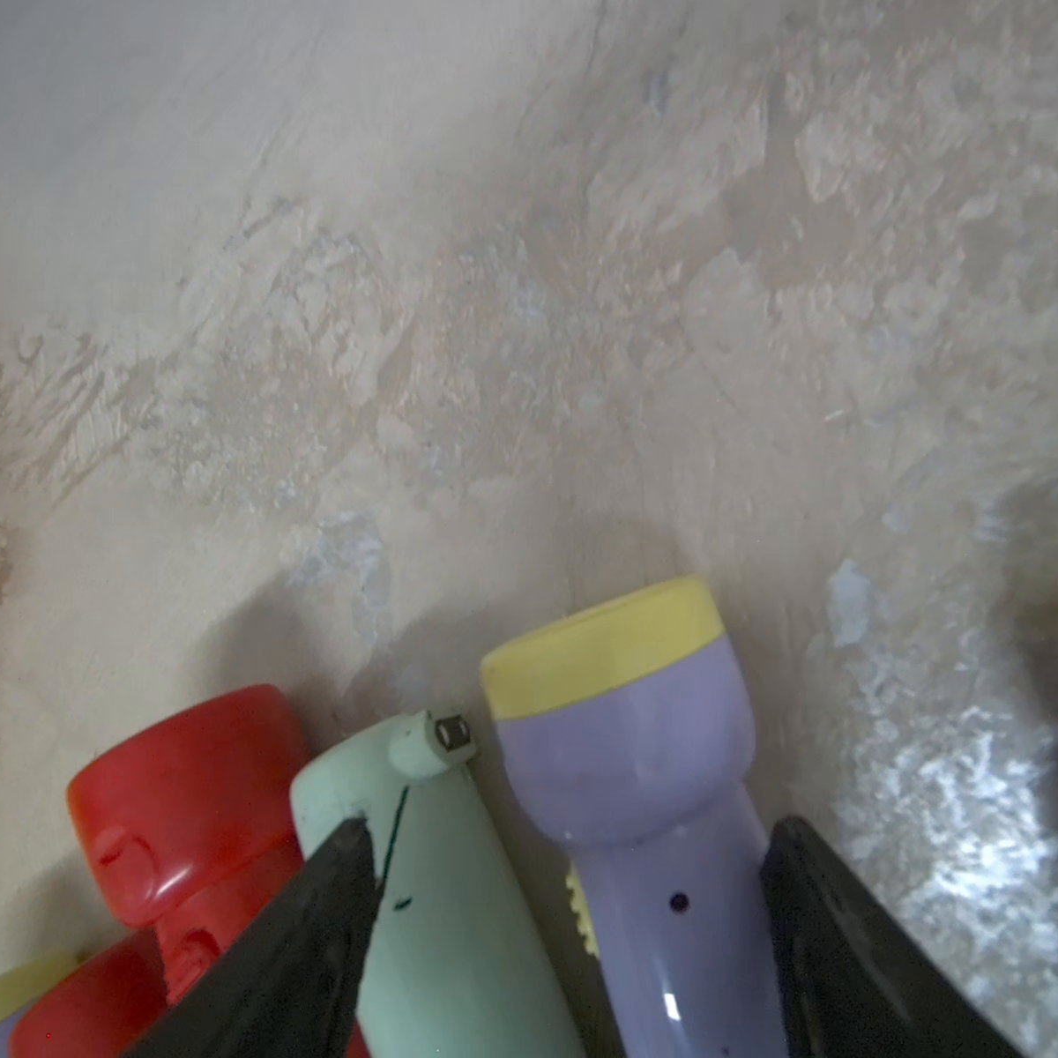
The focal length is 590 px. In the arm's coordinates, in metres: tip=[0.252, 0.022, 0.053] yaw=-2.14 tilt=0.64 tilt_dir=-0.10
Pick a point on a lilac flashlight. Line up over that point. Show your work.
Lilac flashlight: at (637, 750)
Spot straight below the gripper: (579, 857)
Offset right in the image ≈ 0.010 m
Offset up in the image ≈ 0.017 m
Image right, in the arm's axes = (cos(yaw), sin(yaw)) = (cos(-2.14), sin(-2.14)) = (-0.539, -0.842)
Image up, in the arm's axes = (-sin(yaw), cos(yaw)) = (0.842, -0.539)
Move = offset right × image right + offset up × image up = 0.010 × (-0.539, -0.842) + 0.017 × (0.842, -0.539) = (0.009, -0.018) m
New position = tip + move = (0.252, 0.022) + (0.009, -0.018) = (0.261, 0.004) m
Length of the move = √(0.009² + (-0.018)²) = 0.02012 m
Lined up already (within 0.02 m)? 0.02012 ≥ 0.02, so no
